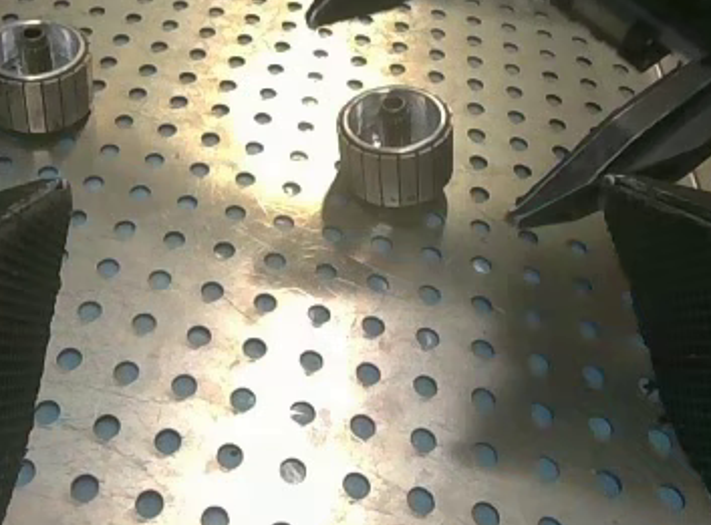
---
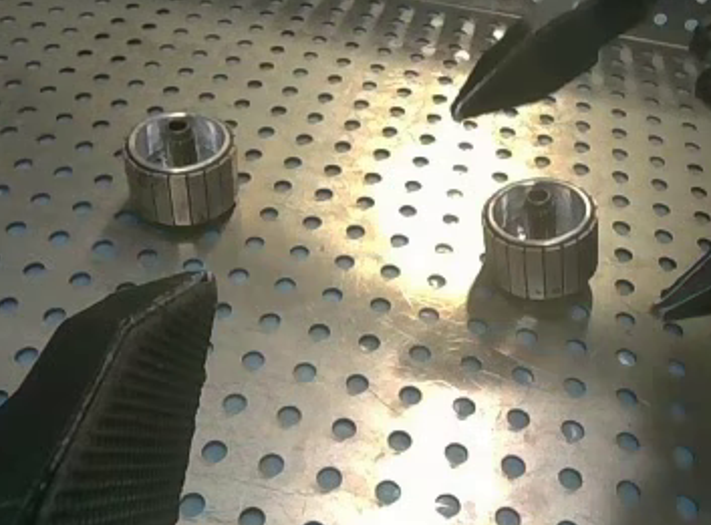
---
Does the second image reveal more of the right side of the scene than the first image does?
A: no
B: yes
A
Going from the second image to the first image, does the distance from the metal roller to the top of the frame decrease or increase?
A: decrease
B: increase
A
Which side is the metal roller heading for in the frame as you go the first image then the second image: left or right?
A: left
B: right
B
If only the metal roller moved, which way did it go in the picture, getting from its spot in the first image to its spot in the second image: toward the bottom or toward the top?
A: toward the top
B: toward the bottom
B
